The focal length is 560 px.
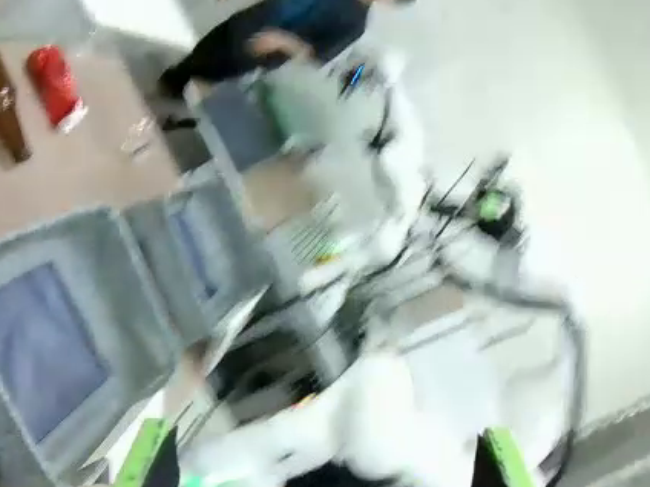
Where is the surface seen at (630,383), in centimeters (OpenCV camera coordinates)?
(205.0, 88.0, 323.9)

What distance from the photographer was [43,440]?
1.585 ft

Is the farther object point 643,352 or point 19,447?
point 643,352

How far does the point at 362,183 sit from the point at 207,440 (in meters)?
2.148

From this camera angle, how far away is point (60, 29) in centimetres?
100.4

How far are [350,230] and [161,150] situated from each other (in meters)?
2.012

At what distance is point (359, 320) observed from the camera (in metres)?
2.326

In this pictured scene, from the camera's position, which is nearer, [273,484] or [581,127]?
[273,484]

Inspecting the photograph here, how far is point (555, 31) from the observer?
293.8 cm

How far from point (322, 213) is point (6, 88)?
2254mm

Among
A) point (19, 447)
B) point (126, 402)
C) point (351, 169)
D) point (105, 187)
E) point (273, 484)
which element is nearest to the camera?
point (19, 447)

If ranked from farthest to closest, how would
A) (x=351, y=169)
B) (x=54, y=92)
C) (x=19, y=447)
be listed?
(x=351, y=169) → (x=54, y=92) → (x=19, y=447)

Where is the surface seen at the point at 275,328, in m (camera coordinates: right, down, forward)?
(-0.188, 0.321, 2.082)

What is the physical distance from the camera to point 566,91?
300.0 centimetres

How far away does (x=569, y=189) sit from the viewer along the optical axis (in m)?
3.103

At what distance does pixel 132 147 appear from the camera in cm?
93.7

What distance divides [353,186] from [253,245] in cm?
200.6

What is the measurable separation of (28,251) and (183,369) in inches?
12.97

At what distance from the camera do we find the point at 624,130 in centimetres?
298.5

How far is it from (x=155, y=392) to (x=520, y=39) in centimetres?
306.1

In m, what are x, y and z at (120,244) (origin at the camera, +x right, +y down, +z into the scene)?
(-0.238, -0.002, 0.621)

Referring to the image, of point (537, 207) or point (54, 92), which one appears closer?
point (54, 92)

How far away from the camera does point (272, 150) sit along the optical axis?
201.3 cm
